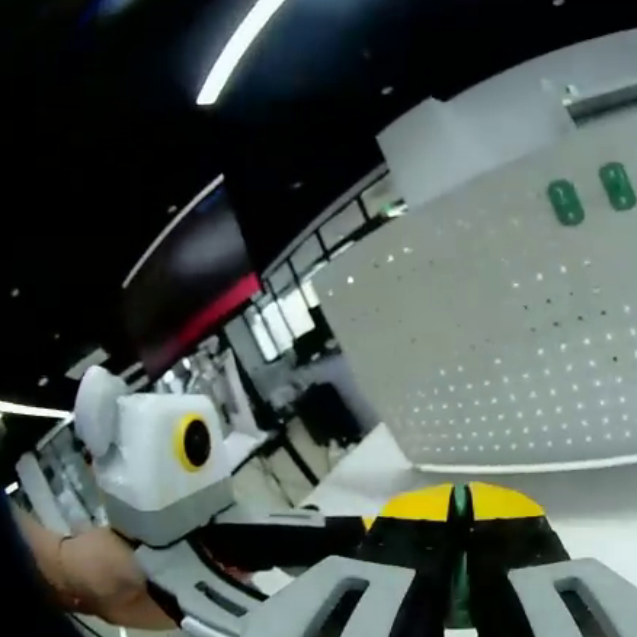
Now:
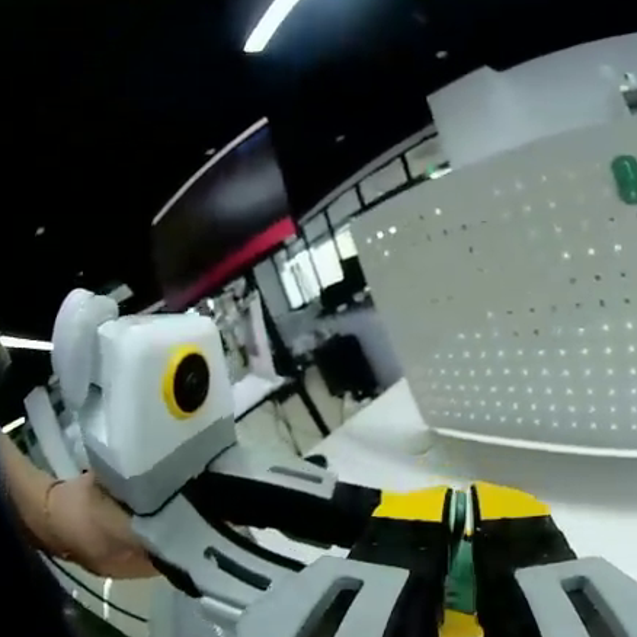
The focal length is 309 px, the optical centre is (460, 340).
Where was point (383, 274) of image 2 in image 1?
[347, 322]
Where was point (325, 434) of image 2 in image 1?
[314, 483]
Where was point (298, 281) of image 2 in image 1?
[271, 333]
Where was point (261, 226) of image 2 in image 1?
[226, 282]
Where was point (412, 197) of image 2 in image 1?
[365, 246]
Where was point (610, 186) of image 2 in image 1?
[549, 212]
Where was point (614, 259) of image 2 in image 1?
[562, 280]
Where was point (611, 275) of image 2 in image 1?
[562, 296]
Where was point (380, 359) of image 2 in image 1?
[358, 404]
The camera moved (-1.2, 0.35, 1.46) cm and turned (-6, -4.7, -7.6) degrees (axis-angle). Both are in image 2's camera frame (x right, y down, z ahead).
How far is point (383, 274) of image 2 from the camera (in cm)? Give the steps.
Match in image 1: (347, 322)
Lens distortion: small
Corrected for the turn = (347, 322) rotated by (6, 4.7, 7.6) degrees = (379, 277)
Disparity in x = 379 - 383 = -4 px, too small to triangulate
Depth by eye ≈ 42.0 cm
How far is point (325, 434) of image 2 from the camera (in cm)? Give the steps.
Match in image 1: (314, 483)
Lens distortion: too large to triangulate
Depth by eye ≈ 93.6 cm
